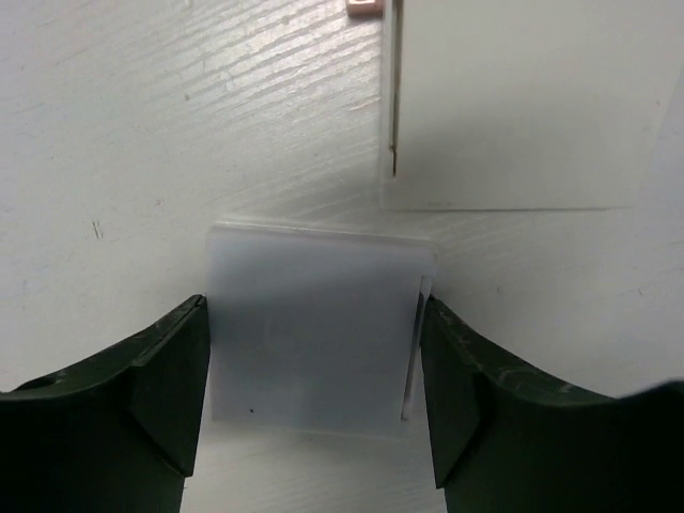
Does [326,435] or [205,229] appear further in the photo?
[326,435]

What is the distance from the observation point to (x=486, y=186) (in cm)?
12.7

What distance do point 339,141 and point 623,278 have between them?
10.8cm

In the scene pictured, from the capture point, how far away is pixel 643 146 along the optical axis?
0.116 meters

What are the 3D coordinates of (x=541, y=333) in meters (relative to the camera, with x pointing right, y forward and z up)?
(0.075, 0.151, -0.027)

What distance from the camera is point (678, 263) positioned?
140mm

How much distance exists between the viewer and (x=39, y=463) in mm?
61

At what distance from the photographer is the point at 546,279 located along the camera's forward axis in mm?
144

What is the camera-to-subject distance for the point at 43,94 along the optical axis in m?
0.133

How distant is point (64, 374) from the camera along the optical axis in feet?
0.265

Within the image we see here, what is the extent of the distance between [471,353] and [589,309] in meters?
0.078

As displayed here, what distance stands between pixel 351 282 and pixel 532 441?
8.5 cm

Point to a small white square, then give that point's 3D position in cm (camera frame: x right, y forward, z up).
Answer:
[311,332], at (-0.8, 14.8, -2.5)

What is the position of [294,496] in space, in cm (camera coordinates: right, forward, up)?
(-1.7, 18.1, -10.2)

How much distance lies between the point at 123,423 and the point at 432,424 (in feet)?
0.288

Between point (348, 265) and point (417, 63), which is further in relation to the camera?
point (348, 265)

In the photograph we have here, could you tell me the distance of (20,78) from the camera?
0.132 meters

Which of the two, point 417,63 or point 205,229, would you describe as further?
point 205,229

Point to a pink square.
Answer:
(363, 10)
